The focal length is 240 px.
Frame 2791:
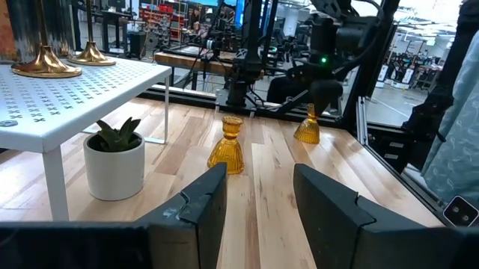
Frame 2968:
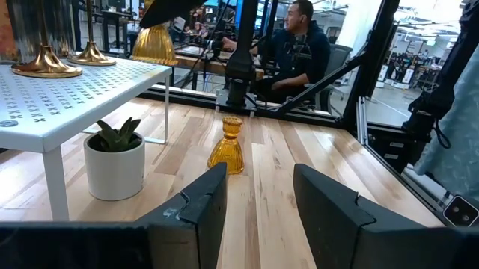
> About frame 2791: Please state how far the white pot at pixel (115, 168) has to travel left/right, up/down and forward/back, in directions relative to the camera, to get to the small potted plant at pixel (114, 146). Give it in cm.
0.6 centimetres left, 2.8 centimetres up, 0.8 centimetres forward.
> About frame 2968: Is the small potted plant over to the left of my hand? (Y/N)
Y.
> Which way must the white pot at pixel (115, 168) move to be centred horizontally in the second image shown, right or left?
Right.
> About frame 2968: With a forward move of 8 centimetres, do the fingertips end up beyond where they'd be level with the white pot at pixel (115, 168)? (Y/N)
N.
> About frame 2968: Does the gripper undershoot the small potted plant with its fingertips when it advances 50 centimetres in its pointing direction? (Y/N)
N.
